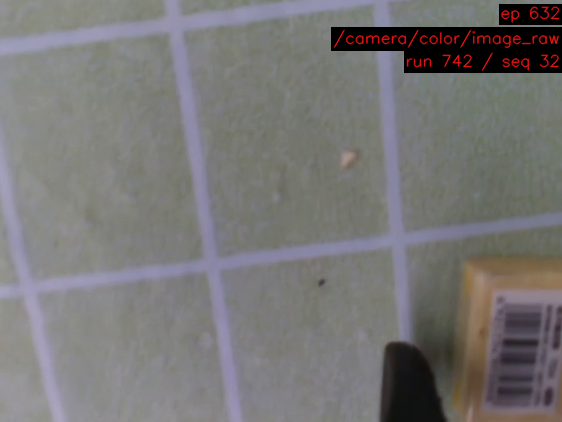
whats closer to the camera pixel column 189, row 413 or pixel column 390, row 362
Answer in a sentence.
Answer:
When pixel column 189, row 413 and pixel column 390, row 362 are compared by distance to the camera, the closer is pixel column 390, row 362.
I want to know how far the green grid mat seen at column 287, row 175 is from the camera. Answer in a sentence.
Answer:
From the look of it, the green grid mat seen at column 287, row 175 is 0.132 m from the camera.
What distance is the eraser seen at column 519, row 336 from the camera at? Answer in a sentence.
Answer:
From the viewpoint of this photo, the eraser seen at column 519, row 336 is 0.131 m away.
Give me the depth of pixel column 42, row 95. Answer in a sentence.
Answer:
The camera sees pixel column 42, row 95 at a depth of 0.127 m.
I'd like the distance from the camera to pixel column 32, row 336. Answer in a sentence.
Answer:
Pixel column 32, row 336 lies at roughly 0.140 m from the camera.
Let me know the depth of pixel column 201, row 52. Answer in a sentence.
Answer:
The z-distance from the camera to pixel column 201, row 52 is 0.126 m.
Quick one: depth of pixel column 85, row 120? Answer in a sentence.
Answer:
From the look of it, pixel column 85, row 120 is 0.128 m from the camera.
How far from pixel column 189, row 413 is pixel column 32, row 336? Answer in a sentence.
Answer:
Going straight from pixel column 32, row 336 to pixel column 189, row 413 covers 0.042 m.
